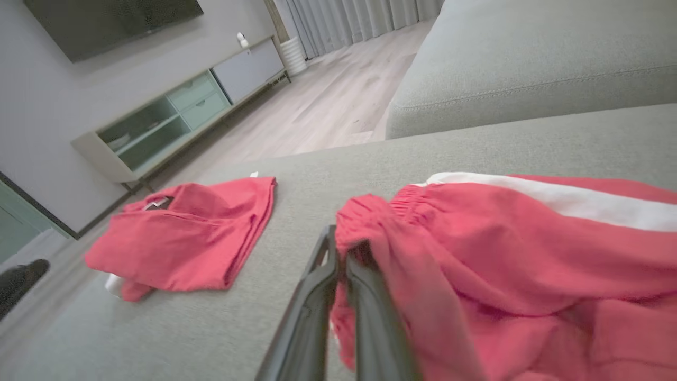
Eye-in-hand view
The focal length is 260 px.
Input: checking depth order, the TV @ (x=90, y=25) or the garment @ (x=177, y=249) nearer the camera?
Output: Between the garment @ (x=177, y=249) and the TV @ (x=90, y=25), the nearer to the camera turns out to be the garment.
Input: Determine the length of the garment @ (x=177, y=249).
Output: The longest visible dimension of the garment @ (x=177, y=249) is 19.2 centimetres.
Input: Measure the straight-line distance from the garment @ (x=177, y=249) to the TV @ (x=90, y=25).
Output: As the crow flies, the garment @ (x=177, y=249) to the TV @ (x=90, y=25) is 231.2 centimetres.
